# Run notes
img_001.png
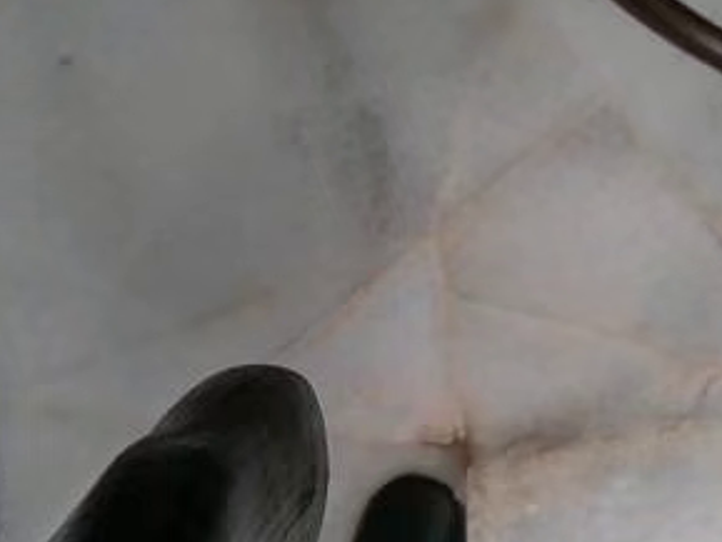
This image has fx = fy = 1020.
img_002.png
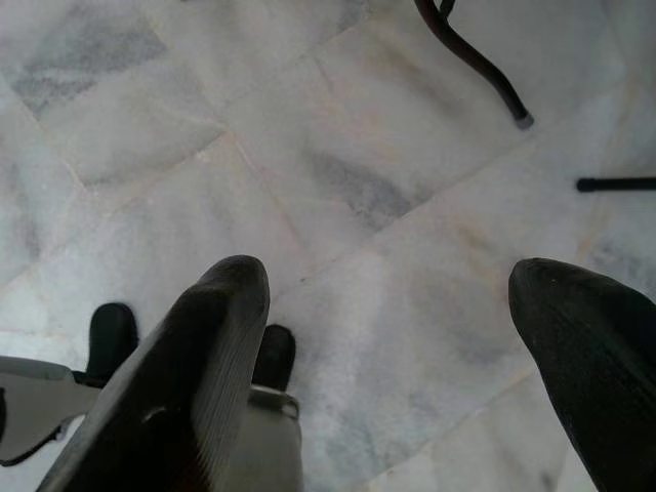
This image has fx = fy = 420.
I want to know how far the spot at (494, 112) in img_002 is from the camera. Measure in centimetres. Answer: The spot at (494, 112) in img_002 sits about 70.1 cm away.
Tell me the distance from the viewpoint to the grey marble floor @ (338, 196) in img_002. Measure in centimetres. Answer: About 67.7 cm from the camera.
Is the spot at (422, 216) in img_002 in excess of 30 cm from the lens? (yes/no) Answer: yes
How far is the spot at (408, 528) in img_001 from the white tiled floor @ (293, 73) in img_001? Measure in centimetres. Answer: Around 30.1 cm.
